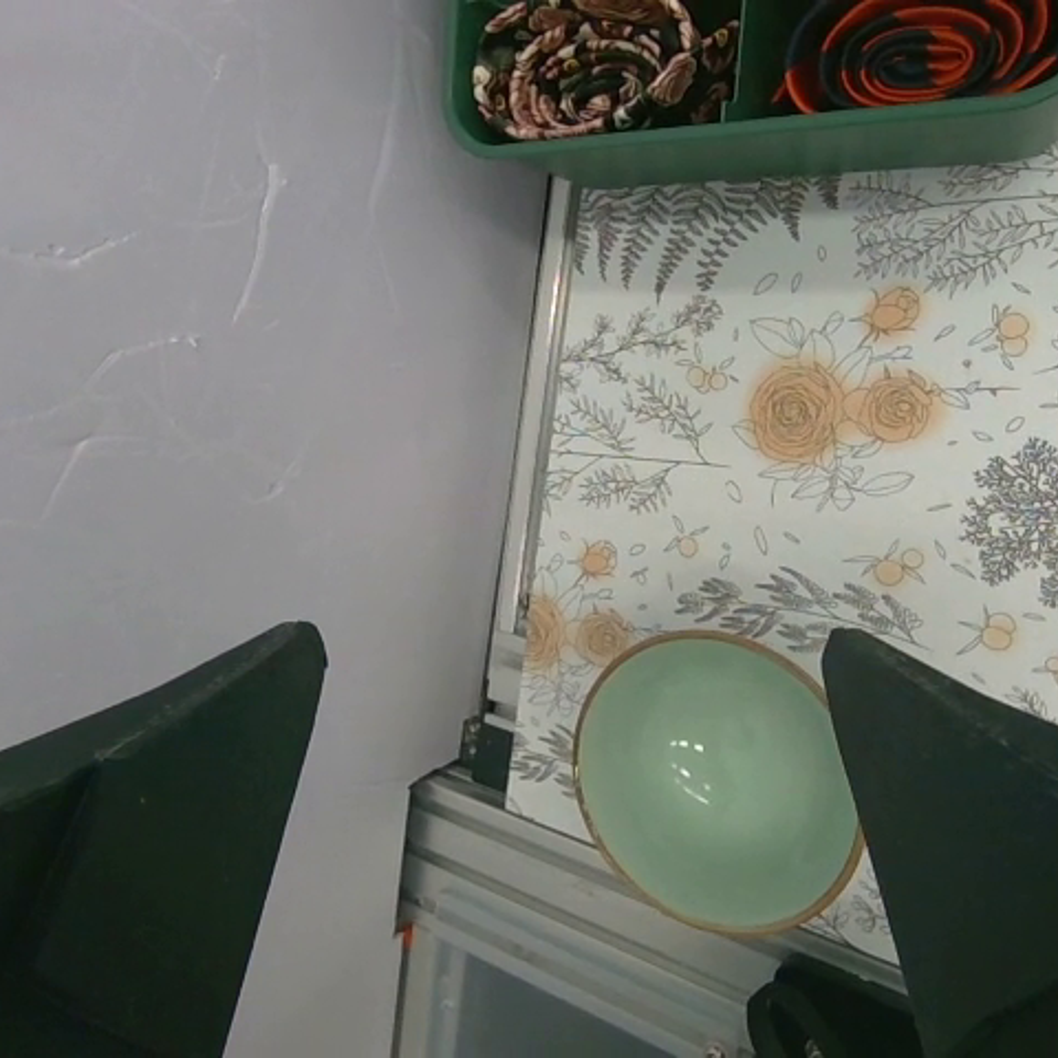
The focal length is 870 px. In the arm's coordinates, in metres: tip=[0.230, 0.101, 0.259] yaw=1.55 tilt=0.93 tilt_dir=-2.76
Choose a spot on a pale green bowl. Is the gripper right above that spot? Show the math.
Pale green bowl: at (708, 761)
Spot straight below the gripper: (844, 555)
Error right in the picture ≈ -0.049 m
Error up in the picture ≈ -0.089 m
Picture right, in the arm's axes = (cos(yaw), sin(yaw)) = (cos(1.55), sin(1.55)) = (0.021, 1.000)
Picture up, in the arm's axes = (-sin(yaw), cos(yaw)) = (-1.000, 0.021)
Move = error right · picture right + error up · picture up = -0.049 · (0.021, 1.000) + (-0.089) · (-1.000, 0.021) = (0.088, -0.051) m
New position = tip + move = (0.230, 0.101) + (0.088, -0.051) = (0.318, 0.050) m
Distance to move = √(0.088² + (-0.051)²) = 0.102 m
Lined up (within 0.02 m)? 0.102 ≥ 0.02, so no
